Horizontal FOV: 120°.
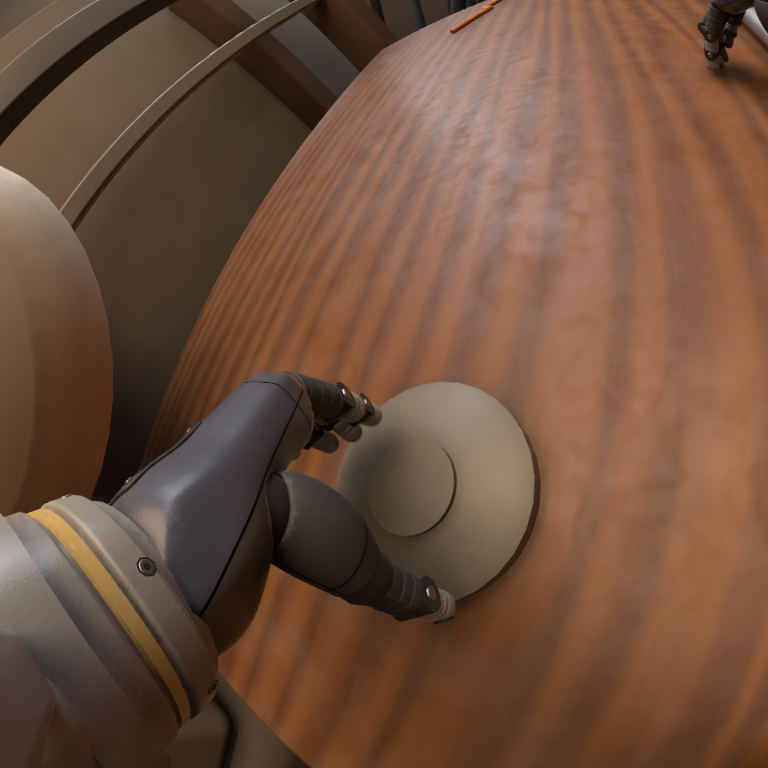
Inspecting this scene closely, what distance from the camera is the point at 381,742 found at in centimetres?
16.2

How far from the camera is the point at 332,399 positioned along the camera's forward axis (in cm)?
16.7

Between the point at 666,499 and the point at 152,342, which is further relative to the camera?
the point at 152,342

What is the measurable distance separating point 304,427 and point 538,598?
0.502ft

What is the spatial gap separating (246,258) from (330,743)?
0.739 metres

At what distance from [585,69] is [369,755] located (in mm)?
736

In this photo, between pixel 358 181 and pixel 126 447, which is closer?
pixel 358 181

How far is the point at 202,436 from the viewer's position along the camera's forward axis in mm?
93

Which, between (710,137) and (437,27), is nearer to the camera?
(710,137)

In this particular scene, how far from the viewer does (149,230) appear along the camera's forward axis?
102.5 cm

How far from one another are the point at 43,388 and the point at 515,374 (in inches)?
15.75

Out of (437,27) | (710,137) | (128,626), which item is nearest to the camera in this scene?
(128,626)

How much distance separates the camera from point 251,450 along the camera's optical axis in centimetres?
9.3

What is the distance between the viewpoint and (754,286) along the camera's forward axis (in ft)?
0.451

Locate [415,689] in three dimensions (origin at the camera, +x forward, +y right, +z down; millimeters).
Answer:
(172, 20, 190)

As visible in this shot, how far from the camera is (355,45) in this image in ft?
3.491

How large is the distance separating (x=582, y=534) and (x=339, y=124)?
0.943 m

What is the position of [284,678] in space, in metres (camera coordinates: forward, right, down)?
(0.228, -0.082, 0.243)

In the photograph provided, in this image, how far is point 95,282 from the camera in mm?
347

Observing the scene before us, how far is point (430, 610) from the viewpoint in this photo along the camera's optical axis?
0.410 ft

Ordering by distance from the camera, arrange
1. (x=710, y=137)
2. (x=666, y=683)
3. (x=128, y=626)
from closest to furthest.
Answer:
(x=128, y=626)
(x=666, y=683)
(x=710, y=137)

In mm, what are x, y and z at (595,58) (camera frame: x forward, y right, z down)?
(300, 289, -445)

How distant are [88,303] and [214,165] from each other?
3.950 ft
